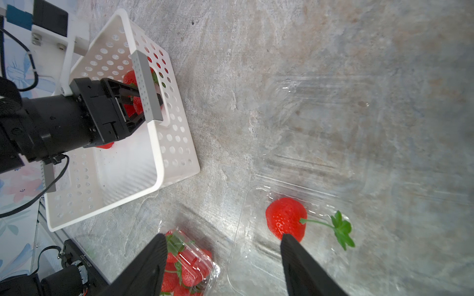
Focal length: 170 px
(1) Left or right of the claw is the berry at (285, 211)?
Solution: Right.
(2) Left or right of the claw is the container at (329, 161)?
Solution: Right.
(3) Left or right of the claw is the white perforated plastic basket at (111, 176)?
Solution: Left.
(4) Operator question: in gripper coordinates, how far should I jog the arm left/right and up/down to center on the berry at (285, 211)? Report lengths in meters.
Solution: 0.058 m to the right, then 0.039 m down.
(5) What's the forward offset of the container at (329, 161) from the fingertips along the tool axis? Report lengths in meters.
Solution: 0.086 m.
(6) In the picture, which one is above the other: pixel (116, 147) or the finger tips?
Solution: Pixel (116, 147).
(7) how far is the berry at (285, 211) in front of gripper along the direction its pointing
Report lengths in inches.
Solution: 2.4 in.
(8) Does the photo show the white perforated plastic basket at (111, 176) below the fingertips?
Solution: No.
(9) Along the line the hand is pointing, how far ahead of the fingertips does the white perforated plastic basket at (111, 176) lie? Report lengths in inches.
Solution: 8.6 in.
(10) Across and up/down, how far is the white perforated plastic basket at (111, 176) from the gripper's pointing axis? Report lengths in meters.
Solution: 0.240 m to the left, then 0.114 m down.
